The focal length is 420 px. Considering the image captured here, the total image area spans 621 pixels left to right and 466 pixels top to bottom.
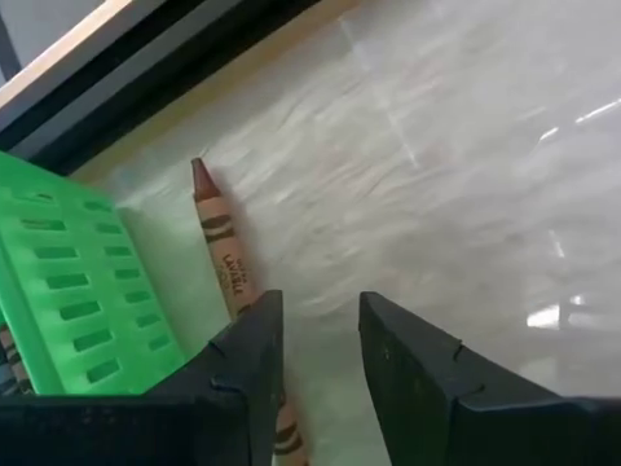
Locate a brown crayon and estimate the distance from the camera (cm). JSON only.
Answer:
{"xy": [243, 291], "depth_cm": 12.0}

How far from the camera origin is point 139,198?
0.133 m

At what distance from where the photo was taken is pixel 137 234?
13.3cm

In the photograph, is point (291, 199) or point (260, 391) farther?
point (291, 199)

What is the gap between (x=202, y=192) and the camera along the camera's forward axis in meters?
0.121

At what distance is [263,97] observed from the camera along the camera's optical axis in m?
0.122

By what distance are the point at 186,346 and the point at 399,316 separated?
2.86 inches

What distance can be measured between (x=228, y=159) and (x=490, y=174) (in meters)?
0.072

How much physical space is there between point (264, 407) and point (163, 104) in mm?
99

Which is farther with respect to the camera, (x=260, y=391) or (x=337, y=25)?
(x=337, y=25)

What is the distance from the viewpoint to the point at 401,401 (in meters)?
0.078

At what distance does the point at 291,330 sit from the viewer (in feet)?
0.401

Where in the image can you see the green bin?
[10,246]

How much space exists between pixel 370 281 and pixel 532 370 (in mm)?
45

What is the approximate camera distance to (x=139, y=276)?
12.7 cm

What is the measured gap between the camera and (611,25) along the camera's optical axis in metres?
0.102

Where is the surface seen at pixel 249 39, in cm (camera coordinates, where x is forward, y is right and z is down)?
(12.0, -1.8, -5.6)

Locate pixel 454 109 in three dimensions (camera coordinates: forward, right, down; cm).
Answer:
(11.0, 3.7, -3.2)
